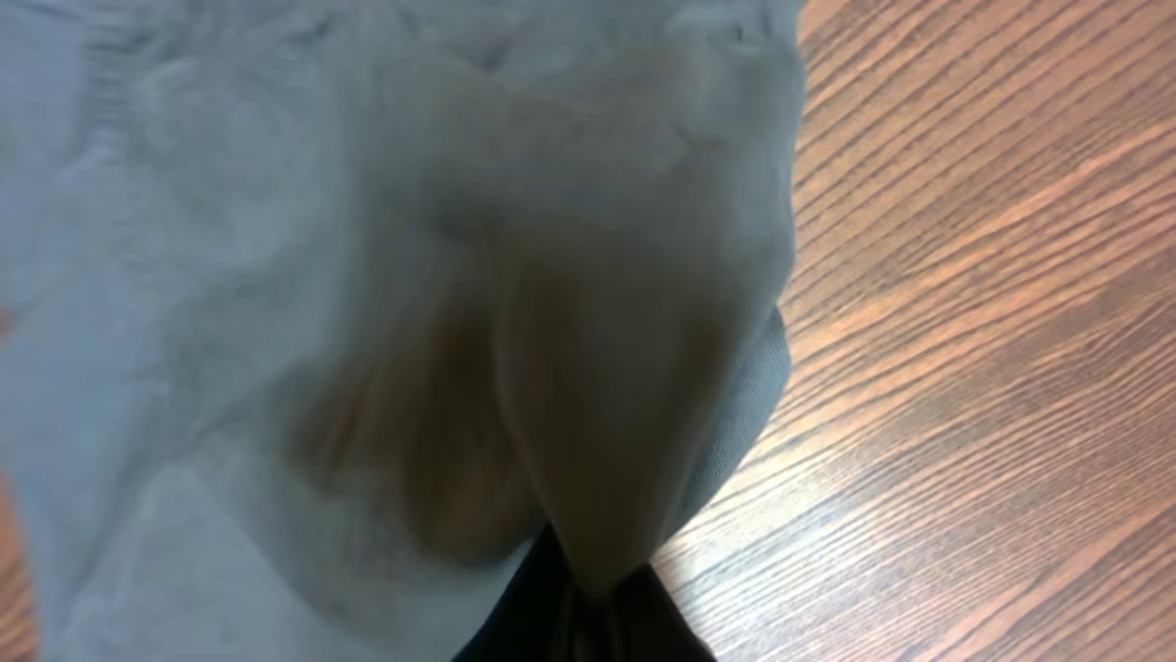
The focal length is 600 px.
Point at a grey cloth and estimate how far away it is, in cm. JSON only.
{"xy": [397, 221], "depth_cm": 24.0}
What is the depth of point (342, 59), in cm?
22.7
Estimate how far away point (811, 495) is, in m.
0.27
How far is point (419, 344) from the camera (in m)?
0.25
